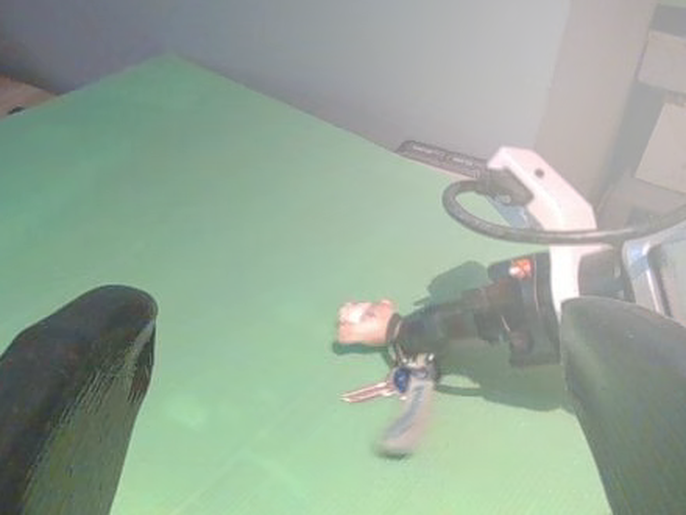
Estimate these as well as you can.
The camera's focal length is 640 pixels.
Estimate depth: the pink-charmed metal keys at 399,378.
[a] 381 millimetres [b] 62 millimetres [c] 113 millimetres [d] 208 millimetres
[a]
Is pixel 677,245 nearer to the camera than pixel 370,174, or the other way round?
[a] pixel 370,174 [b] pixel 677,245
[b]
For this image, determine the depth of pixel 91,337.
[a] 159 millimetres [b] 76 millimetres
[b]
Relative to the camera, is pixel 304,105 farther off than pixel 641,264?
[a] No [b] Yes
[b]
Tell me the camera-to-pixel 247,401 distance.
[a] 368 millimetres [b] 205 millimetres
[a]
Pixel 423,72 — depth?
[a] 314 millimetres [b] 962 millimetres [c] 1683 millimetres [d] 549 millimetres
[d]
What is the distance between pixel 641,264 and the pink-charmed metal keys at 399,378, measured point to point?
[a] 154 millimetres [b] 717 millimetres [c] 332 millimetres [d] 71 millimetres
[a]
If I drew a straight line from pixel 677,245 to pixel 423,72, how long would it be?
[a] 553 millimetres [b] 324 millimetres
[b]
